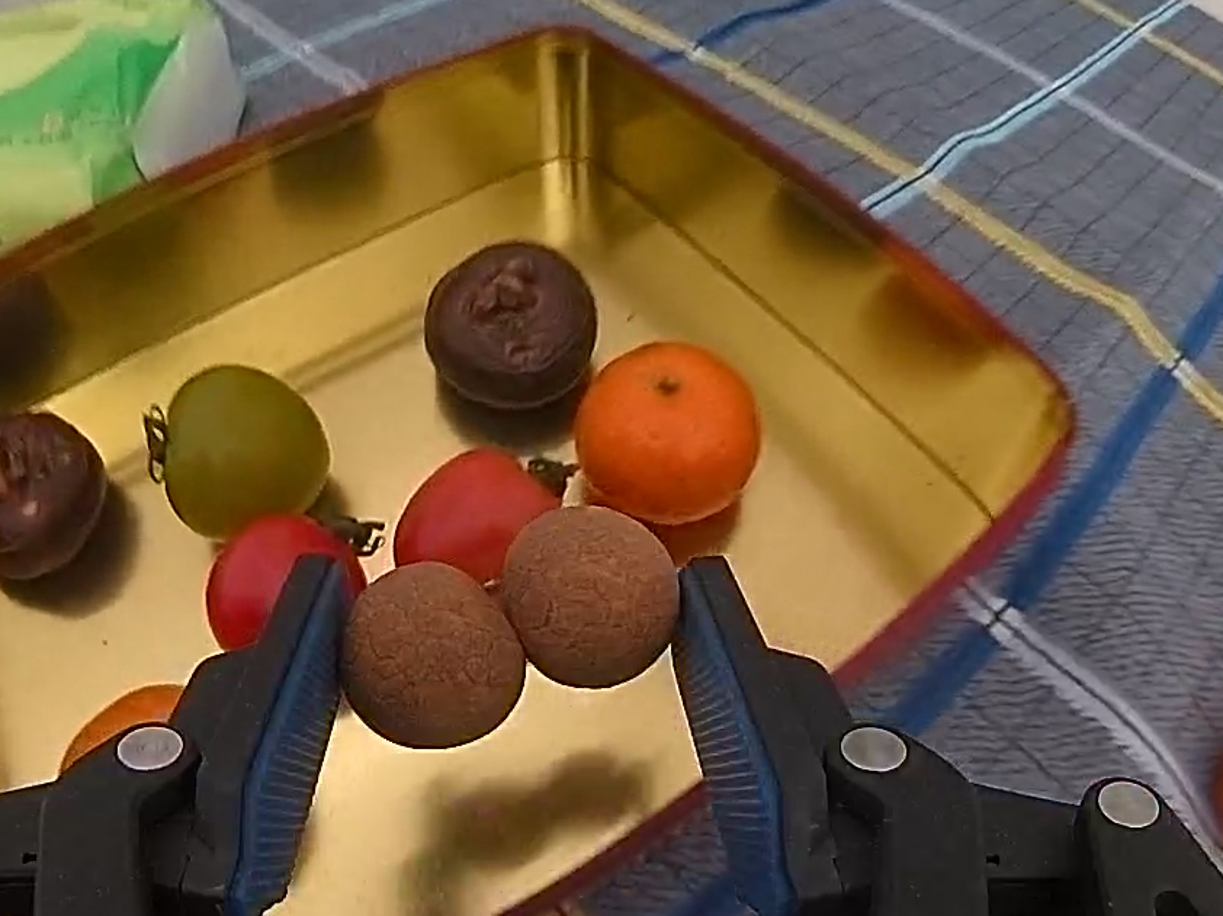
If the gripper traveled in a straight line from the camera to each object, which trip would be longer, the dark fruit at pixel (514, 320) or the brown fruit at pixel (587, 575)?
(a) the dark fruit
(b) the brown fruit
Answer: a
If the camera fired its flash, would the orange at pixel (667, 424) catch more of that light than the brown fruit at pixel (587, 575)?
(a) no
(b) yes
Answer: a
